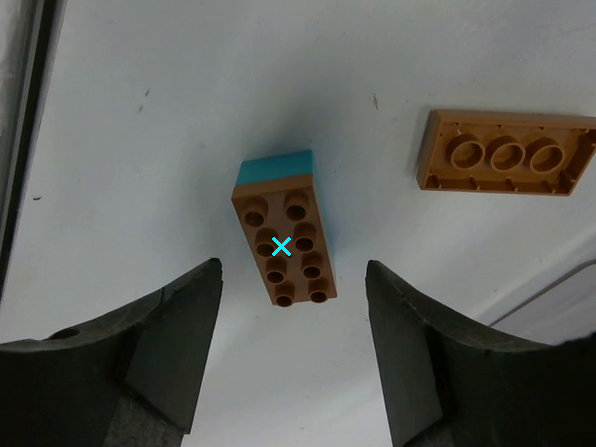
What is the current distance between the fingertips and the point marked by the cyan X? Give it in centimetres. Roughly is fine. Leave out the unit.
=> 1
